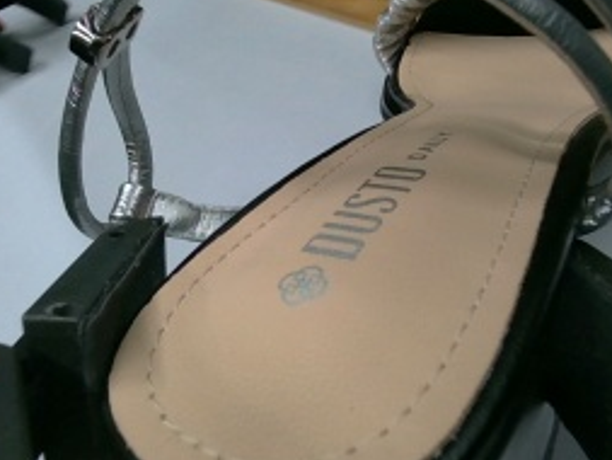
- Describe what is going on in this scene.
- A sandal with a stitched beige insole and shiny silver straps fills most of the view. It is seen up close above a pale surface, with dark gripper parts at the left and right edges. A few dark shapes and a strip of brown show in the background.
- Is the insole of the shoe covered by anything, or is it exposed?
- The insole is mostly exposed, with its printed lettering in view.
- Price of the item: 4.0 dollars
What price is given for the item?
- The price given is 4.0 dollars.
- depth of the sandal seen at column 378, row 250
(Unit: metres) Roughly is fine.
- ~0.08 m
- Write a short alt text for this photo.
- Close-up of a sandal with a beige insole and silvery straps on a pale surface, with black gripper parts at the edges.
